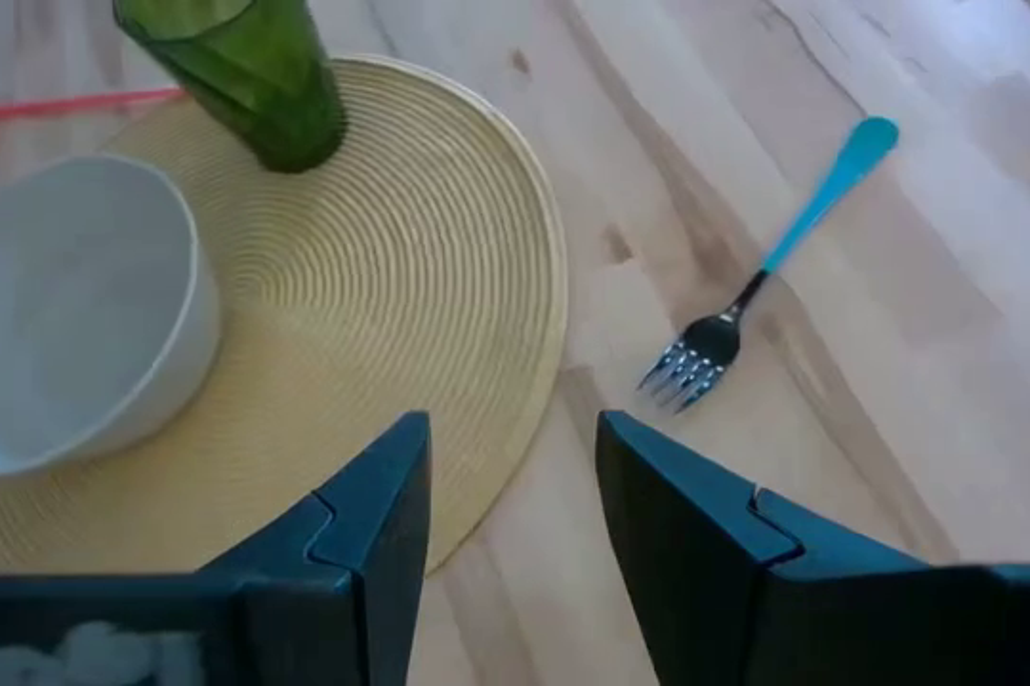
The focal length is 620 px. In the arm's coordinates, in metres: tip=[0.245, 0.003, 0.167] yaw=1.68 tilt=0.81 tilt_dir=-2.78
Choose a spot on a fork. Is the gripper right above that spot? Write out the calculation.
Fork: at (777, 258)
Going straight down, the gripper lands at: (596, 545)
Error right in the image ≈ 0.097 m
Error up in the image ≈ 0.131 m
Image right, in the arm's axes = (cos(yaw), sin(yaw)) = (cos(1.68), sin(1.68)) = (-0.109, 0.994)
Image up, in the arm's axes = (-sin(yaw), cos(yaw)) = (-0.994, -0.109)
Move = error right × image right + error up × image up = 0.097 × (-0.109, 0.994) + 0.131 × (-0.994, -0.109) = (-0.141, 0.082) m
Goal = tip + move = (0.245, 0.003) + (-0.141, 0.082) = (0.104, 0.085) m
Distance to move = √((-0.141)² + 0.082²) = 0.163 m
Lined up (within 0.02 m)? 0.163 ≥ 0.02, so no
